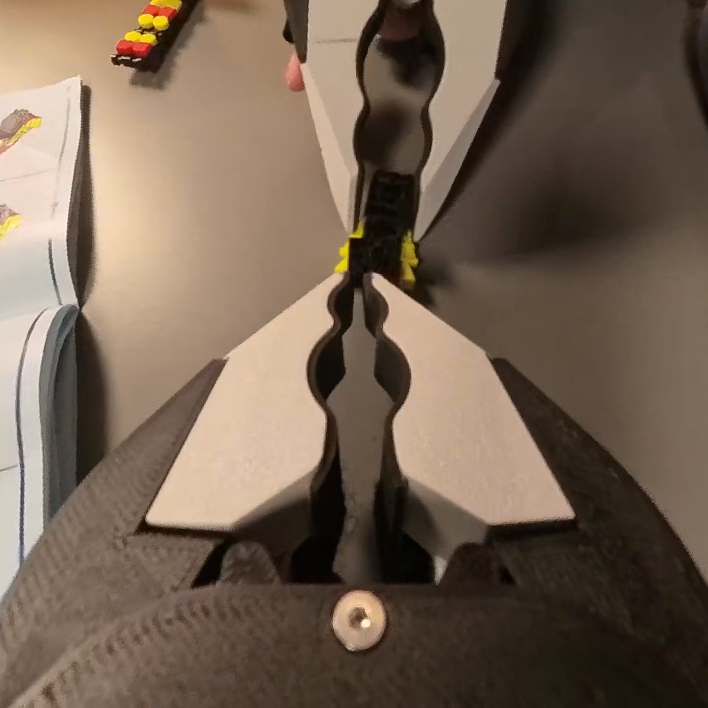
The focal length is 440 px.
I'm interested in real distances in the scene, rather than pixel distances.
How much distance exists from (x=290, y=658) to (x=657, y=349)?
17.0 centimetres

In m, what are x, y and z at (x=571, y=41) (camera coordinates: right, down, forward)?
(0.119, -0.172, 0.223)

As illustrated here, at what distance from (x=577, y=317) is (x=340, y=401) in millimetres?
98

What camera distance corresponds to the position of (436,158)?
0.158m

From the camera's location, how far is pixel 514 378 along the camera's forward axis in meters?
0.091

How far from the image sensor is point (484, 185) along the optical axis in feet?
0.629

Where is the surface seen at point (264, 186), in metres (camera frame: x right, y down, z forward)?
(-0.040, -0.077, 0.194)

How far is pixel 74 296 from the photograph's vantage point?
17.4 centimetres

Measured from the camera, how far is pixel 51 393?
0.486 feet

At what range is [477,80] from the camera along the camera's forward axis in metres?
0.148

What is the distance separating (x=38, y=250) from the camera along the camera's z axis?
174 mm

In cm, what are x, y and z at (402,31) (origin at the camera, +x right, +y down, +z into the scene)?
(2.3, -15.1, 19.2)

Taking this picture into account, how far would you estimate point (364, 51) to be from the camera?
0.154 meters

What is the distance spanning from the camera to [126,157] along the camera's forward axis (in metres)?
0.202
